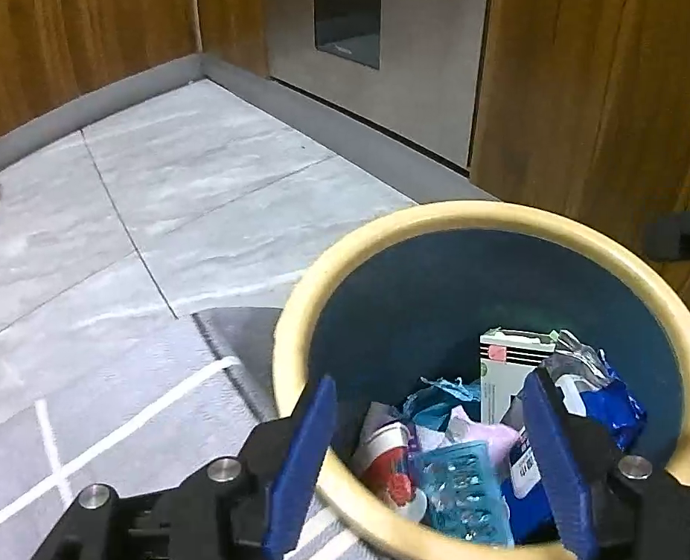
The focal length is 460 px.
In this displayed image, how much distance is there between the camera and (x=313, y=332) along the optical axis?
10.47 inches

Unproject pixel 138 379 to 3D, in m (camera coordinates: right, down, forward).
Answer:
(-0.137, 0.064, 0.275)

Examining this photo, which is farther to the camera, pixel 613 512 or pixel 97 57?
pixel 97 57

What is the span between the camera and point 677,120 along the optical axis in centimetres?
35.0

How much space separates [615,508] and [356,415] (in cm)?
32.6

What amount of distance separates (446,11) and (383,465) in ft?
1.79

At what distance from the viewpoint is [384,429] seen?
357mm

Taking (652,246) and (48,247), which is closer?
(652,246)

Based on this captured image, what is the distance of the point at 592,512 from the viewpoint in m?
0.06

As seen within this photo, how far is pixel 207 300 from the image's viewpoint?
651 mm

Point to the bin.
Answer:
(610, 237)

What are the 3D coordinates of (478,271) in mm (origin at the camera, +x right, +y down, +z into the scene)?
(105, -6, 351)

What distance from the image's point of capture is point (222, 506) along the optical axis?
0.07 m

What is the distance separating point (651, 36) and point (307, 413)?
465 mm

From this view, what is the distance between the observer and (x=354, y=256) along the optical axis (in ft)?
0.99

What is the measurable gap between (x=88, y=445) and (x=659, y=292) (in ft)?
1.26

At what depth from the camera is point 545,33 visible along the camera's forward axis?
0.43 meters

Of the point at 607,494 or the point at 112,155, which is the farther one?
the point at 112,155
